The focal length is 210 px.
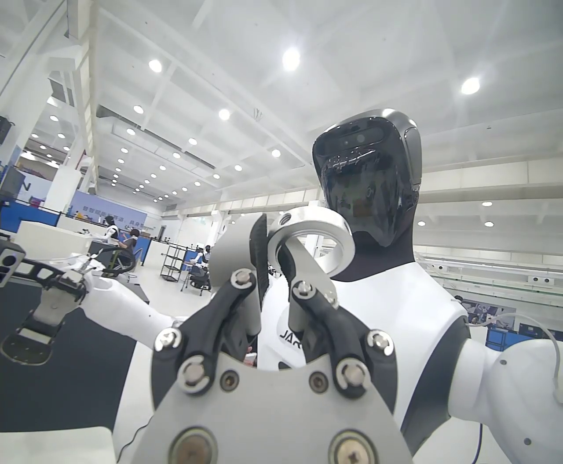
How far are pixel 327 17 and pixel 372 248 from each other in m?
3.378

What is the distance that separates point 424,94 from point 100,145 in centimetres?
860.8

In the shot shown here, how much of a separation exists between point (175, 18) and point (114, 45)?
67.51 inches

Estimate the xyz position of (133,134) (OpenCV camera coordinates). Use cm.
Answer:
(-421.3, -299.9, 608.9)

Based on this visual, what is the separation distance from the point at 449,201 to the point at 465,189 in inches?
20.57

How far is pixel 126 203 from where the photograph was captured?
6.971m

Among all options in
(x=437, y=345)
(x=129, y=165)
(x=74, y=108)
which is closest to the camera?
(x=437, y=345)

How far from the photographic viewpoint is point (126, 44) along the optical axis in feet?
11.271

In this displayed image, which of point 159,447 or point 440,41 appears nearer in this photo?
point 159,447

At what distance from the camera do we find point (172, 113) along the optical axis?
484.8 centimetres

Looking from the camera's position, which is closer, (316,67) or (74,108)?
(316,67)

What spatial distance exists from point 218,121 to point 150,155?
345.8cm

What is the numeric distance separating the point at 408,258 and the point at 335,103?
12.848ft

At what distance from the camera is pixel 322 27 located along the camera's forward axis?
98.44 inches

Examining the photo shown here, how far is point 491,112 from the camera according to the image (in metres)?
2.595

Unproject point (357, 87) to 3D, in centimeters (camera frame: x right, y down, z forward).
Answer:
(125.9, -222.5, 308.0)

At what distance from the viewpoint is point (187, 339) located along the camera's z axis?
7.0 centimetres

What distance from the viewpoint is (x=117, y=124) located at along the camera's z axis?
19.146 ft

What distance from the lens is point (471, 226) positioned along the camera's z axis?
4.343m

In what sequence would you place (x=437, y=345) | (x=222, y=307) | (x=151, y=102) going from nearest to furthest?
(x=222, y=307) → (x=437, y=345) → (x=151, y=102)

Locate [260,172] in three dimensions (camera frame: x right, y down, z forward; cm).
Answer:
(-40.9, -185.6, 622.0)

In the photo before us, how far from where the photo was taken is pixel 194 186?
24.771ft

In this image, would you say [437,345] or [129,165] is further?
[129,165]
